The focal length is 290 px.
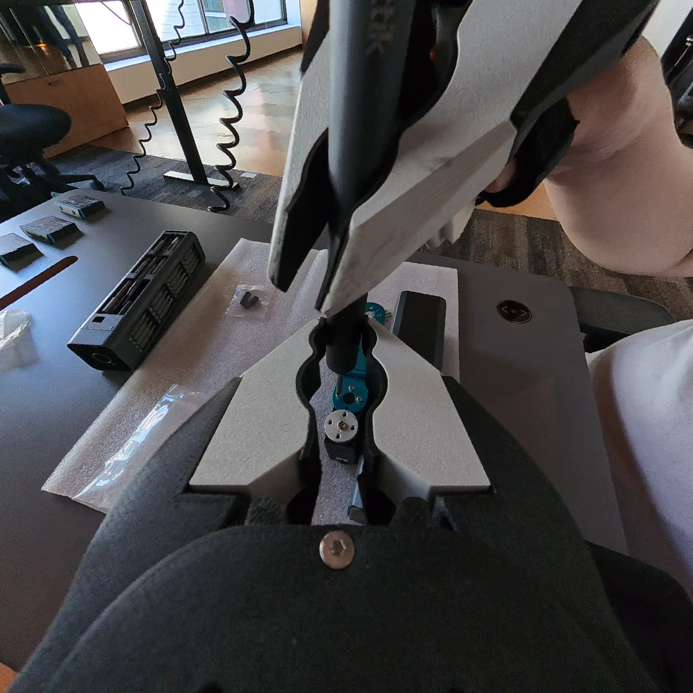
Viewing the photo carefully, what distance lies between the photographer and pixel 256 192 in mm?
1986

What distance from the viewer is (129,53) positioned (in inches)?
122.91

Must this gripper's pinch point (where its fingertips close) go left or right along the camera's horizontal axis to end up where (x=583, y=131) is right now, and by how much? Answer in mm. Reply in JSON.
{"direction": "right", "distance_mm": 102}

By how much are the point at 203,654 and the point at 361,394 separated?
0.153m

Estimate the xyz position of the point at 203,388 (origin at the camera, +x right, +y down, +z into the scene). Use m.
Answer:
(-0.120, 0.036, 0.245)

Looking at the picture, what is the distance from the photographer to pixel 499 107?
6.7 cm

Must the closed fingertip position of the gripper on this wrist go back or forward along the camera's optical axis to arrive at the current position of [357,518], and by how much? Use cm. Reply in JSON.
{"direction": "forward", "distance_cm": 2.0}

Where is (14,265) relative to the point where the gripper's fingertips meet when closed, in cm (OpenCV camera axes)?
(-40.4, -8.4, 20.2)

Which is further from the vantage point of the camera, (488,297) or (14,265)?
(14,265)

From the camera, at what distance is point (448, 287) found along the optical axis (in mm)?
330

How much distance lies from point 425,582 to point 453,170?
0.085 meters

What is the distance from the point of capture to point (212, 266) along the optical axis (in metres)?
0.355

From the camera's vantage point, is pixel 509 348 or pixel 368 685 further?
pixel 509 348

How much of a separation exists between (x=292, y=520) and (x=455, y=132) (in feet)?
0.686

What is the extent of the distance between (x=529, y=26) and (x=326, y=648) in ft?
0.417

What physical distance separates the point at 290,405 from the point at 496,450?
5.5 cm

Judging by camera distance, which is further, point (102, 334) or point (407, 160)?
point (102, 334)

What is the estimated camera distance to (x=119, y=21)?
3.015 metres

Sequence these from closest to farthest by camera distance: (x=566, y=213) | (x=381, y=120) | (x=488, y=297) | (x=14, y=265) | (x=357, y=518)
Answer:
(x=381, y=120)
(x=357, y=518)
(x=566, y=213)
(x=488, y=297)
(x=14, y=265)

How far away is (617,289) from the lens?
140.7 centimetres

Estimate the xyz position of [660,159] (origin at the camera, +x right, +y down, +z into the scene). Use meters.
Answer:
(0.191, -0.114, 0.177)

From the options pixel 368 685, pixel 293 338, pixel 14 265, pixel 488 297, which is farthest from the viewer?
pixel 14 265

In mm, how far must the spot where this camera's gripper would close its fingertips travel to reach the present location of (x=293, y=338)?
44

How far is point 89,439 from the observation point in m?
0.219

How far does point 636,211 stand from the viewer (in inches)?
7.98

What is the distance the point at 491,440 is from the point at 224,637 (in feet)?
0.214

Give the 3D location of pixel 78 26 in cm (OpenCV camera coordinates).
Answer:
(-202.5, -241.5, 219.7)
